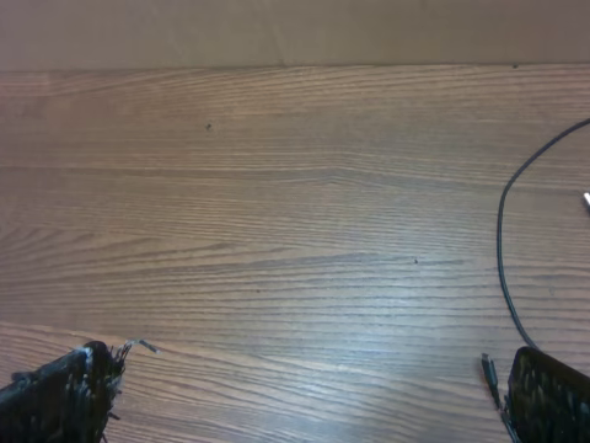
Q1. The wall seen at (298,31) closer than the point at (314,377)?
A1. No.

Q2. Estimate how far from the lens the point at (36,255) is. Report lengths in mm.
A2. 532

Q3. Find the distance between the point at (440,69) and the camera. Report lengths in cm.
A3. 49.8

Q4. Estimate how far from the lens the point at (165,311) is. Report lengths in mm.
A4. 467

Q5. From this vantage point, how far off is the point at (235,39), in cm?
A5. 52.2

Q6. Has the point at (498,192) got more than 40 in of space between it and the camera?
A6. No.

